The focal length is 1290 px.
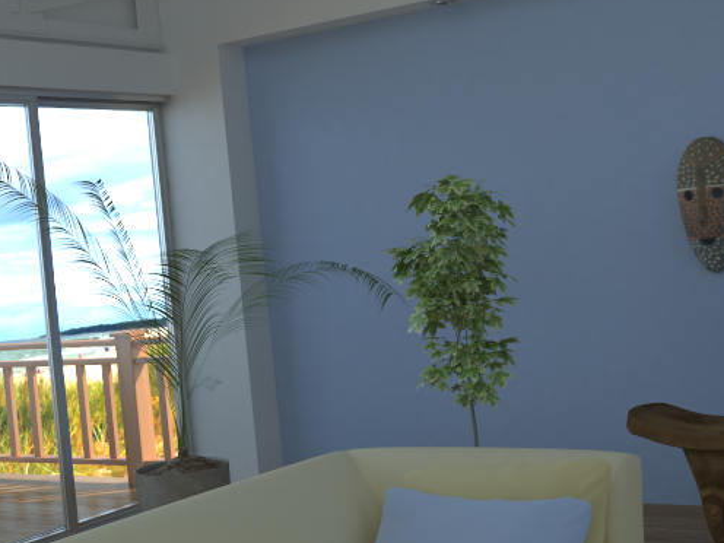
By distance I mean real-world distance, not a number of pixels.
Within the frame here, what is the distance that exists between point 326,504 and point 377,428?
2944 mm

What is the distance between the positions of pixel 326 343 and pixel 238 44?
152 cm

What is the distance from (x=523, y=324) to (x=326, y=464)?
245 cm

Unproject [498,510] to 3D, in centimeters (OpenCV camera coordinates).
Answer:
(31, 54, 297)

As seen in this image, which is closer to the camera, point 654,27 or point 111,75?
point 654,27

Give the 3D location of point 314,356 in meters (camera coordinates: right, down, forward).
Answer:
(-0.23, 0.41, 6.28)

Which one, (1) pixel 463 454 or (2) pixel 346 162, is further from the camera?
(2) pixel 346 162

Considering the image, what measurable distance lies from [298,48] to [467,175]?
1101mm

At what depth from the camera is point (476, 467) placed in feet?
10.3

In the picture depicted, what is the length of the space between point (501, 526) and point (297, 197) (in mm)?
3522

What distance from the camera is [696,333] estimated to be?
5.25 meters

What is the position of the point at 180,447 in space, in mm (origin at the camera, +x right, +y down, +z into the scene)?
(-728, 703, 5172)

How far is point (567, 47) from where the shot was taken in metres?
5.45

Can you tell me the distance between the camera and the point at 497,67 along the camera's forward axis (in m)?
5.63

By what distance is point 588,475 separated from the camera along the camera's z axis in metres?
2.96

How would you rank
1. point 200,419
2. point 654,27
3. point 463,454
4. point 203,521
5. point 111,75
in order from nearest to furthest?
point 203,521, point 463,454, point 654,27, point 111,75, point 200,419

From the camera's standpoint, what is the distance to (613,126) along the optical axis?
5.37 metres

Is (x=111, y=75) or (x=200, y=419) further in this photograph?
(x=200, y=419)

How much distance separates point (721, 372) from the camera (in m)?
5.21

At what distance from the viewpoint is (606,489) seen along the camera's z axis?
116 inches

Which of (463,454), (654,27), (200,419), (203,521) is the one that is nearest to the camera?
(203,521)

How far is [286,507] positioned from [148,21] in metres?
3.80

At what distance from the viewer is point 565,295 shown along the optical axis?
5541 mm
